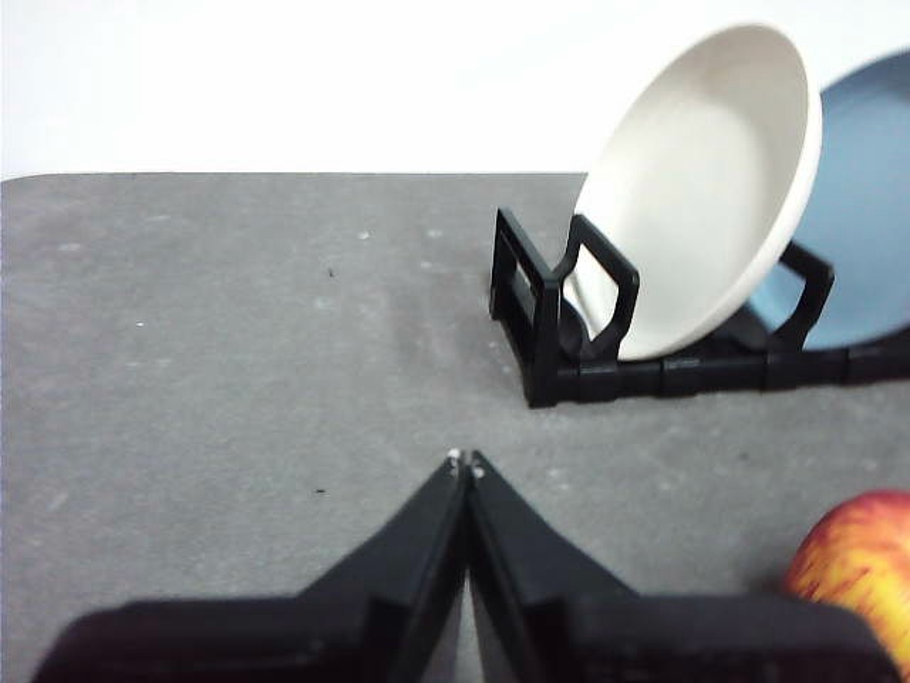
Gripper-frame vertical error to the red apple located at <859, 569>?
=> The up/down offset of the red apple located at <859, 569> from the tool axis, in the tool frame, is 6.0 centimeters down.
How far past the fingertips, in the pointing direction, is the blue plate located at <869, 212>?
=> The along-axis distance from the fingertips to the blue plate located at <869, 212> works out to 31.3 centimeters.
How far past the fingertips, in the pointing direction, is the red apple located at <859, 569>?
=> The along-axis distance from the fingertips to the red apple located at <859, 569> works out to 5.1 centimeters.
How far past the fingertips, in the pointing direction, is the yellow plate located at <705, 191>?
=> The along-axis distance from the fingertips to the yellow plate located at <705, 191> works out to 29.8 centimeters.
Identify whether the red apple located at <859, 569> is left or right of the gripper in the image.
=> To grasp the red apple located at <859, 569>, the jaws have to slide right.
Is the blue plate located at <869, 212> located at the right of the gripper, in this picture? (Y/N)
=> Y
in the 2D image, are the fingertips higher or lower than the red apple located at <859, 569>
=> In the 2D image, the fingertips appear higher than the red apple located at <859, 569>.
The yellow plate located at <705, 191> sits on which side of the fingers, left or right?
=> To grasp the yellow plate located at <705, 191>, the jaws have to slide right.
